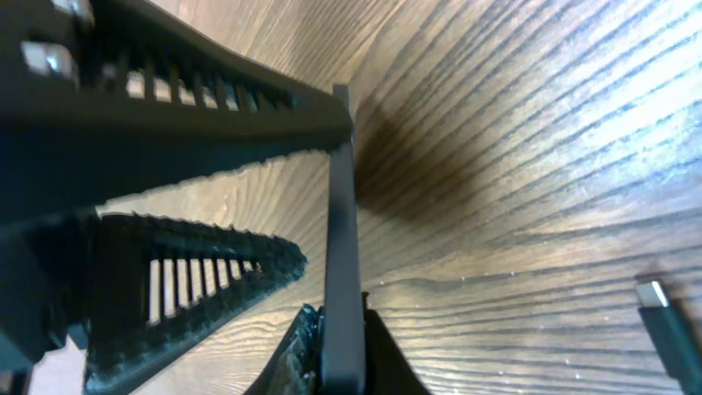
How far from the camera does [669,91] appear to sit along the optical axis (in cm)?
10.4

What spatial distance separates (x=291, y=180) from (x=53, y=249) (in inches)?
6.86

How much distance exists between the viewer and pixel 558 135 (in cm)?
12.7

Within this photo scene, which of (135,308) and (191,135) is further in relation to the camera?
(135,308)

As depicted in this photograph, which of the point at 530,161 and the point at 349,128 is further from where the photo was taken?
the point at 530,161

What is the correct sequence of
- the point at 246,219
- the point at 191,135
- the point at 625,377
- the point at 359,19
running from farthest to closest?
the point at 246,219, the point at 359,19, the point at 625,377, the point at 191,135

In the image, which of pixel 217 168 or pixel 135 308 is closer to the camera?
pixel 217 168

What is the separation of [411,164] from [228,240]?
0.095 m

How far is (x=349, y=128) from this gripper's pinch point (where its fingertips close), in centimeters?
5.3

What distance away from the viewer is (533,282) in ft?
0.460

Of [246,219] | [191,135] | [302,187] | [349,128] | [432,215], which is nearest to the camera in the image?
[191,135]

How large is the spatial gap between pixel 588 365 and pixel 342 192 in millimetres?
112

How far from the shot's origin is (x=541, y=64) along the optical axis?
13.0 centimetres

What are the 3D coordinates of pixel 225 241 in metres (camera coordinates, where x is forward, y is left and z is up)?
(0.147, 0.051, -0.019)

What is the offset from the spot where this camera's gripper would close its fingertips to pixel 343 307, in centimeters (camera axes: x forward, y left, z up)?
(-2.1, 0.1, 1.2)

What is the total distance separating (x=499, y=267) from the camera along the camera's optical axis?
5.92 inches

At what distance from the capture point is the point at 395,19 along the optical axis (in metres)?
0.179

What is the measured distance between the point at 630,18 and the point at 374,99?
11.3 cm

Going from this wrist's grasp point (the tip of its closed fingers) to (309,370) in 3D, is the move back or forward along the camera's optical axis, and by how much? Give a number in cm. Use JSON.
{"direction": "back", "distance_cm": 3.3}

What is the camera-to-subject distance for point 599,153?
0.390 feet

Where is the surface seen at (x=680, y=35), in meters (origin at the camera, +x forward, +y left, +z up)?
(0.101, -0.095, 0.046)

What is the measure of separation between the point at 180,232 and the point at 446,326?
0.428 feet

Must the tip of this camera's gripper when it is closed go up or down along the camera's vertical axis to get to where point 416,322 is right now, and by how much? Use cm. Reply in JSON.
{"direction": "down", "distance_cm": 3.3}

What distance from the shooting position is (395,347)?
2.73 inches

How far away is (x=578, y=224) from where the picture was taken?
0.126m

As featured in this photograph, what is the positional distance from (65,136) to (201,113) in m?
0.022

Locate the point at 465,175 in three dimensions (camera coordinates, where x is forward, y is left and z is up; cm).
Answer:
(15.8, -5.2, 0.9)
